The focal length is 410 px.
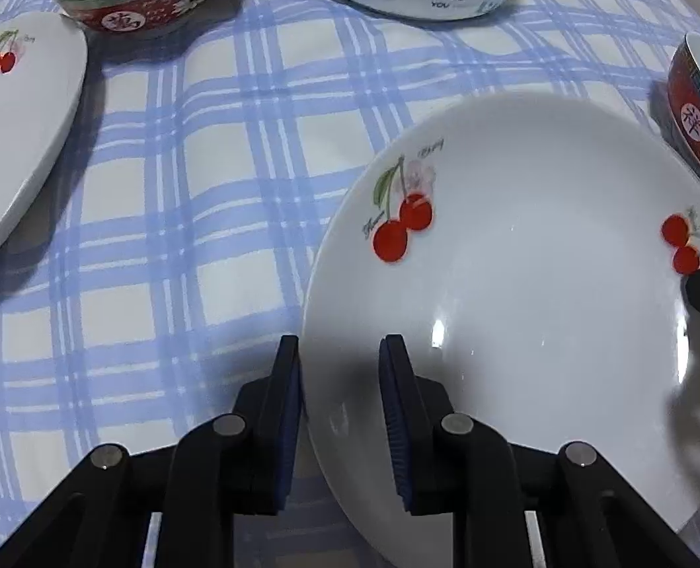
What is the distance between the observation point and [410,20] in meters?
0.186

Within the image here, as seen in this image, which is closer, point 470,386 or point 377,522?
point 377,522

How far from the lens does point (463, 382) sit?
0.444 feet

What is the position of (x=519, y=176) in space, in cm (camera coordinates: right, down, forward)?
(6.6, -4.1, 14.4)

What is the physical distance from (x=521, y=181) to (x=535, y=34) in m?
0.123

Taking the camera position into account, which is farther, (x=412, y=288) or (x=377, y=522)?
(x=412, y=288)

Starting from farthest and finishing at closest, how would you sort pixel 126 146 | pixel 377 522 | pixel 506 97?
1. pixel 126 146
2. pixel 506 97
3. pixel 377 522

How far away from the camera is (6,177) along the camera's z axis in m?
0.142

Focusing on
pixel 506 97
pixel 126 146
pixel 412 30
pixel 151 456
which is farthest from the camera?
pixel 412 30

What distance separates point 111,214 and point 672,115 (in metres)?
0.300

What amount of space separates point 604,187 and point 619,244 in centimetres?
2.5

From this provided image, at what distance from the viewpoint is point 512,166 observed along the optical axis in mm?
143

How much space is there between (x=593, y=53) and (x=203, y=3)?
240mm

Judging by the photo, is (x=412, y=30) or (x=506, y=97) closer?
(x=506, y=97)

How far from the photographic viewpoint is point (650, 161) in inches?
5.28

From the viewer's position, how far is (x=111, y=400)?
123 millimetres

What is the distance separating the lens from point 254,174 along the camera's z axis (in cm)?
15.1

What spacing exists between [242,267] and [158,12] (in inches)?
5.23

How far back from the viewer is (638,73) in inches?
7.68

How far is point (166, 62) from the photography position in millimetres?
168

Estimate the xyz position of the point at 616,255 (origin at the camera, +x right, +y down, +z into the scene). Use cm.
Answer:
(11.4, -0.9, 14.7)

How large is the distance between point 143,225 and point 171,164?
0.096 ft

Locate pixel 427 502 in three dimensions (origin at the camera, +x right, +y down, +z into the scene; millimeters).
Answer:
(15, 42, 69)
